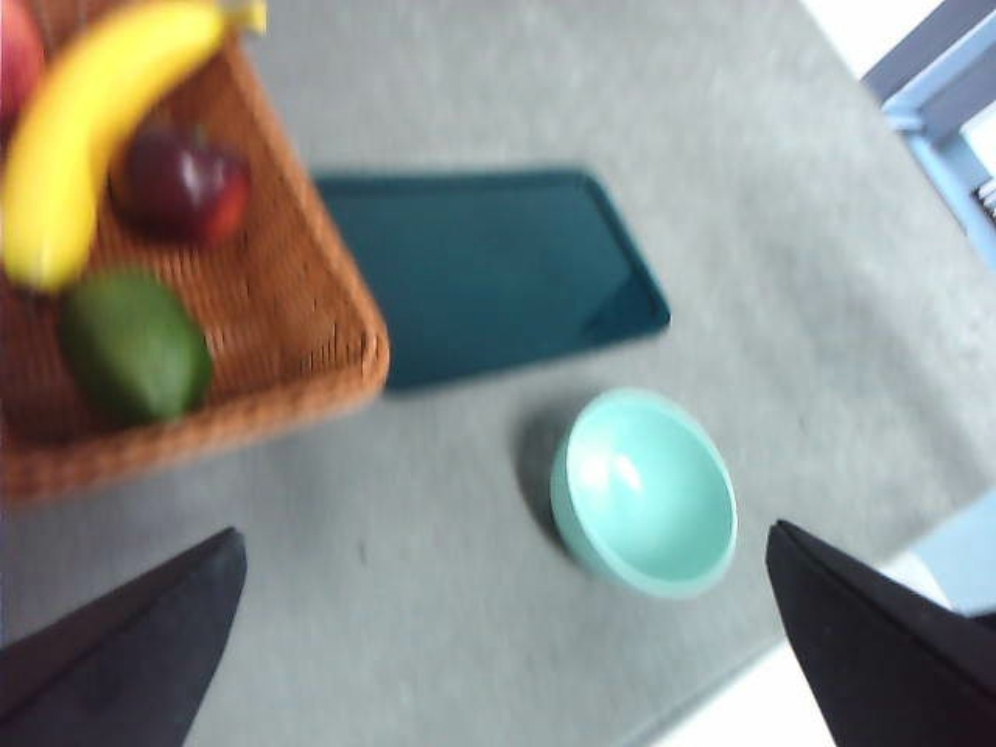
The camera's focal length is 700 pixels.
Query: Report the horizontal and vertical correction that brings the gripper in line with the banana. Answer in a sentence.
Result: Translate 20.6 centimeters left and 6.1 centimeters up.
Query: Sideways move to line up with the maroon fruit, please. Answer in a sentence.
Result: It's 15.8 centimeters left.
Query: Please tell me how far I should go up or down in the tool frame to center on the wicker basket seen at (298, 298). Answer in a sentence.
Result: It's 2.3 centimeters down in the gripper's frame.
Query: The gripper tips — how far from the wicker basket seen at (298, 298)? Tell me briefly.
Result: 28.8 centimeters.
